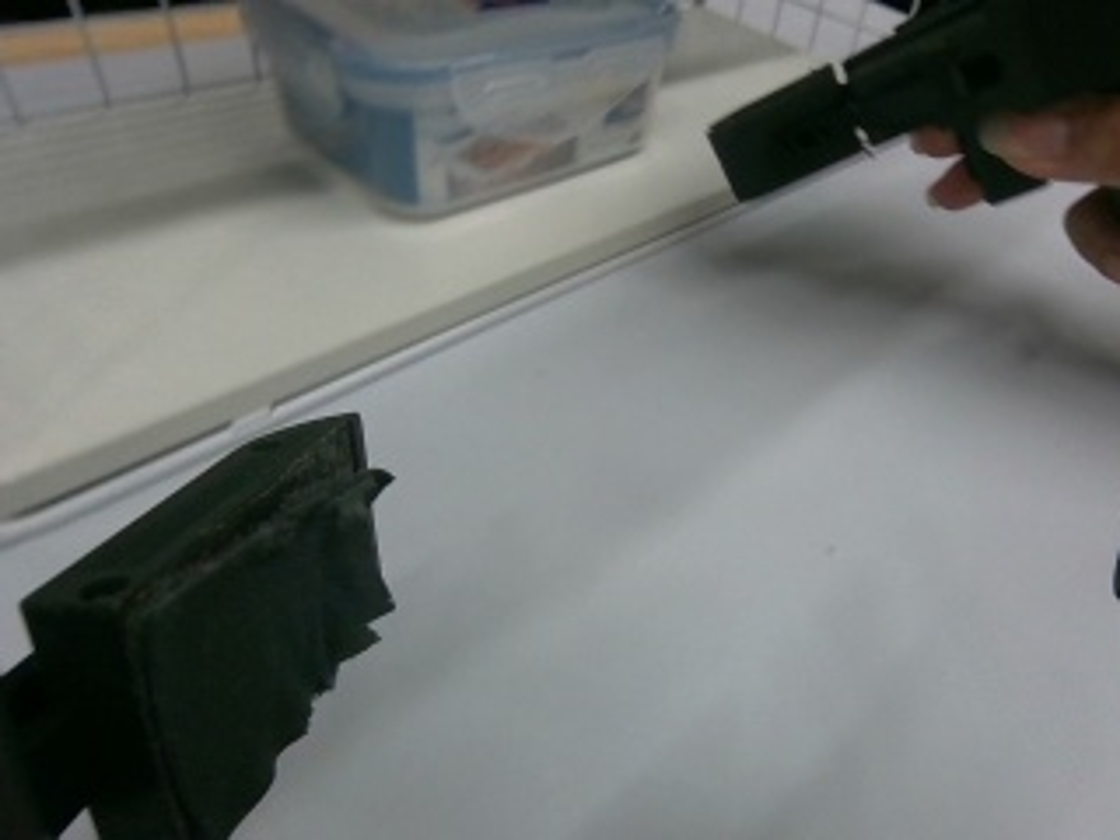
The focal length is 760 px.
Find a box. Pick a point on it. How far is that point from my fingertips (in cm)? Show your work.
Where the fingertips would meet: pixel (740, 470), depth ≈ 11.4 cm
Box: pixel (460, 96), depth ≈ 21.6 cm
Forward = object depth - fingertip depth = 21.6 - 11.4 = 10.2 cm
Right of the fingertips ≈ -7.1 cm
Down from the fingertips ≈ -10.0 cm
Total distance = √(forward² + right² + down²) = √(10.2² + (-7.1)² + (-10.0)²) = 16.0 cm
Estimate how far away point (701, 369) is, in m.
0.23
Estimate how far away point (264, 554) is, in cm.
6.8
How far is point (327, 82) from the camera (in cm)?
22.0
